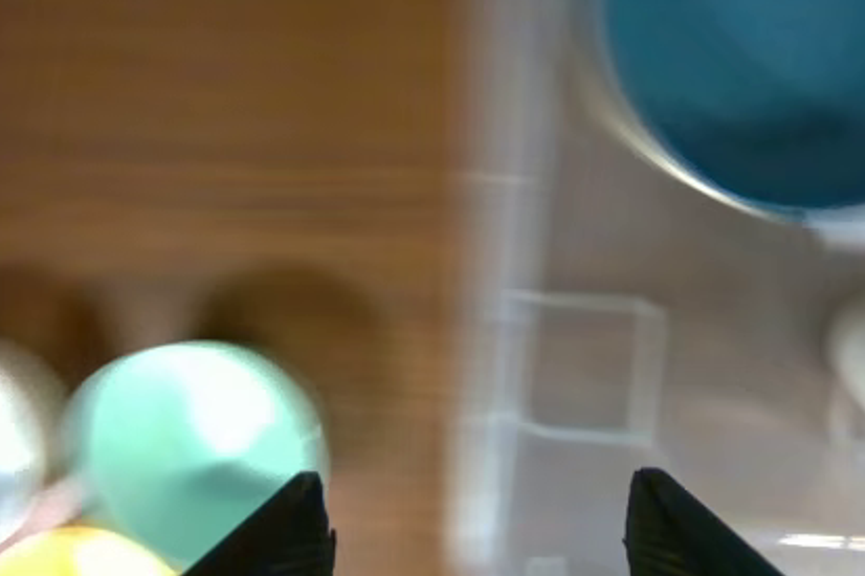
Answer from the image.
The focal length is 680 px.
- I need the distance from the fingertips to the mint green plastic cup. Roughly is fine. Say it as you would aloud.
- three hundred thirty-four millimetres
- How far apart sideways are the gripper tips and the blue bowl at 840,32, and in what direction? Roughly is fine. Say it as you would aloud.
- one hundred sixty-eight millimetres to the right
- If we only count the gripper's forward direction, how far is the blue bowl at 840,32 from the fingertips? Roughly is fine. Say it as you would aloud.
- two hundred sixty-seven millimetres
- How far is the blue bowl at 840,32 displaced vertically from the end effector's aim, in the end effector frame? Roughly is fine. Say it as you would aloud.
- thirty millimetres up
